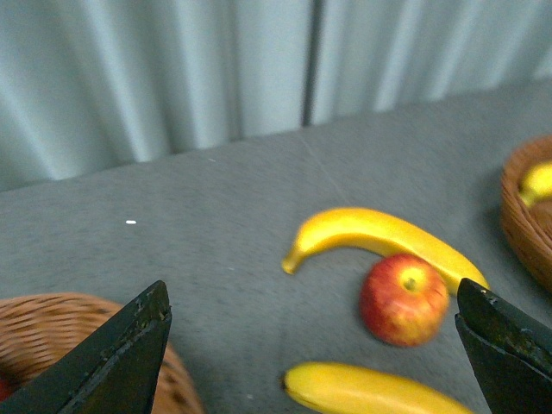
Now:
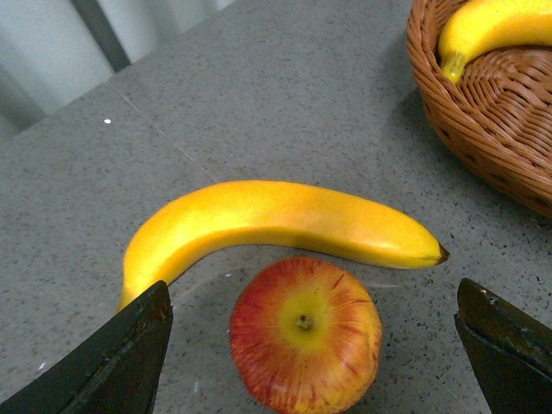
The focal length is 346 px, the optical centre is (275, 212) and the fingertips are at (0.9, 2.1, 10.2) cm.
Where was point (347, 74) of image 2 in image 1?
[453, 179]
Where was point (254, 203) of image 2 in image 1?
[387, 226]
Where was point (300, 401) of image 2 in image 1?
[404, 313]
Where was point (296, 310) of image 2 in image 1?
[409, 275]
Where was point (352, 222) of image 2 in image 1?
[440, 255]
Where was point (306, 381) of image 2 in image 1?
[410, 305]
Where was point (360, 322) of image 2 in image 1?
[442, 291]
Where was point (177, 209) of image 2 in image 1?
[340, 212]
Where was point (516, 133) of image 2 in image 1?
out of view
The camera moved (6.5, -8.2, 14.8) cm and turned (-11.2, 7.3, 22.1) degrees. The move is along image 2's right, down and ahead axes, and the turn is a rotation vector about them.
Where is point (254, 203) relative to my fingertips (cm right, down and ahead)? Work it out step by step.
In image 1: (387, 226)
Lens distortion: small
With the camera's turn undone = (387, 226) rotated by (11.2, -7.3, -22.1) degrees = (327, 125)
Shift in y = 125 − 203 = -78 px
Pixels from centre = 125 − 212 = -87 px
Depth = (focal length × move down − pixels from centre × move ahead) ÷ shift = (346 × (-8.2) − (-87) × 14.8) ÷ (-78) = (-2837.2 − (-1287.6)) ÷ (-78) = -1549.6 ÷ (-78) = 19.9 cm
Right of the camera = (x − centre x) × depth ÷ focal length = (254 − 275) × 19.9 ÷ 346 = -1.2 cm
Down from the camera = (y − centre y) × depth ÷ focal length = (203 − 212) × 19.9 ÷ 346 = -0.5 cm
Offset = (right, down, depth) − fingertips = (-1.2, -0.5, 19.9) − (0.9, 2.1, 10.2) = (-2.1, -2.6, 9.7) cm
Between the fingers? no
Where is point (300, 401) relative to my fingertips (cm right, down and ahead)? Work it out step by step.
In image 1: (404, 313)
Lens distortion: small
With the camera's turn undone = (404, 313) rotated by (11.2, -7.3, -22.1) degrees = (368, 198)
Shift in y = 198 − 401 = -203 px
Pixels from centre = 198 − 212 = -14 px
Depth = (focal length × move down − pixels from centre × move ahead) ÷ shift = (346 × (-8.2) − (-14) × 14.8) ÷ (-203) = (-2837.2 − (-207.2)) ÷ (-203) = -2630 ÷ (-203) = 13.0 cm
Right of the camera = (x − centre x) × depth ÷ focal length = (300 − 275) × 13.0 ÷ 346 = 0.9 cm
Down from the camera = (y − centre y) × depth ÷ focal length = (401 − 212) × 13.0 ÷ 346 = 7.1 cm
Offset = (right, down, depth) − fingertips = (0.9, 7.1, 13.0) − (0.9, 2.1, 10.2) = (0.0, 5.0, 2.8) cm
Between the fingers? no
